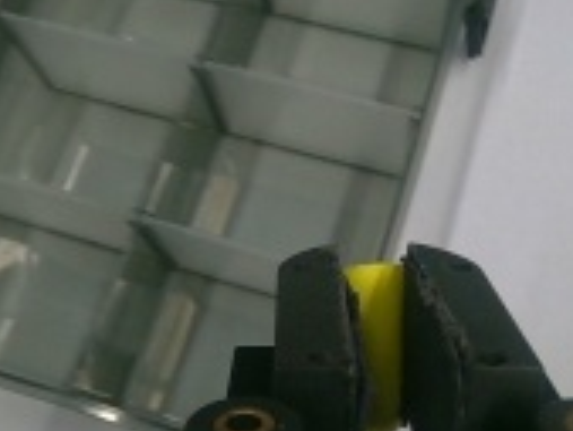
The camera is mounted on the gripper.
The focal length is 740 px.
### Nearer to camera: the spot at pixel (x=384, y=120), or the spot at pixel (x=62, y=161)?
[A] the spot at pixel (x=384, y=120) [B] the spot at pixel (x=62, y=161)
A

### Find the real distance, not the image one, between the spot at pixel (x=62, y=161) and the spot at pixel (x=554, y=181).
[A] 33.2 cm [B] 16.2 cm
B

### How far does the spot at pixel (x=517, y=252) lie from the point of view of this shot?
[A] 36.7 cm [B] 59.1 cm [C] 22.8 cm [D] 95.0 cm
C

